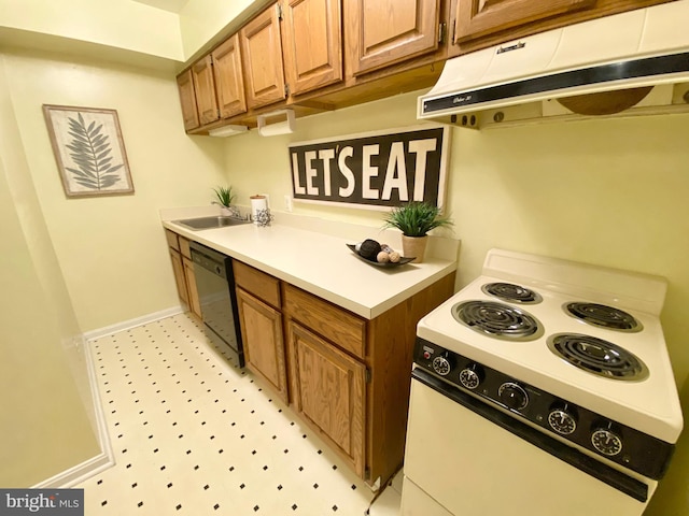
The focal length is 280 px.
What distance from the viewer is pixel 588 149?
0.91 m

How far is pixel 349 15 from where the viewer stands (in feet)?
3.46

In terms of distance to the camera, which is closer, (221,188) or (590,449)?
(590,449)

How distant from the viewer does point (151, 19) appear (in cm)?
188

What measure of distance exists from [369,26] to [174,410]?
7.05 feet

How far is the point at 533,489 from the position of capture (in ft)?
2.10

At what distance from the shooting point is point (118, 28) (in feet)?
5.93

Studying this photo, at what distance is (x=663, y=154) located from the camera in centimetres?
80

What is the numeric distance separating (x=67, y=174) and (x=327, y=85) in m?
2.16

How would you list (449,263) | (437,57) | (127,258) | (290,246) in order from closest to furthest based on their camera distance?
(437,57) < (449,263) < (290,246) < (127,258)

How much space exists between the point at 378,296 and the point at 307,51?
113cm

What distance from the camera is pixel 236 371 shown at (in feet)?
6.33

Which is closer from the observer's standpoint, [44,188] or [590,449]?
[590,449]

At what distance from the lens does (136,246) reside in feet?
7.95

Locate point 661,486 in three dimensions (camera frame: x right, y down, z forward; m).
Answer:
(0.96, 0.69, 0.83)

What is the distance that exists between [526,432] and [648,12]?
3.09ft

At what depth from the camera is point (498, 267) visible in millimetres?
1124

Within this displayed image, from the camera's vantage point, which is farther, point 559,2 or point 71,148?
point 71,148

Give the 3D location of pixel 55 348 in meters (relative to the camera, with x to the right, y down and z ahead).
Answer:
(-1.21, 0.38, 1.15)

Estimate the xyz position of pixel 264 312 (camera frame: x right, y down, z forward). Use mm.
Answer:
(-409, 277, 1404)

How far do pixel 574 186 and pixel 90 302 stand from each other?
3.27m

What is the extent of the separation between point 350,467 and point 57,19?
115 inches

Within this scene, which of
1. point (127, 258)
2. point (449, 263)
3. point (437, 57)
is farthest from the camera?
point (127, 258)
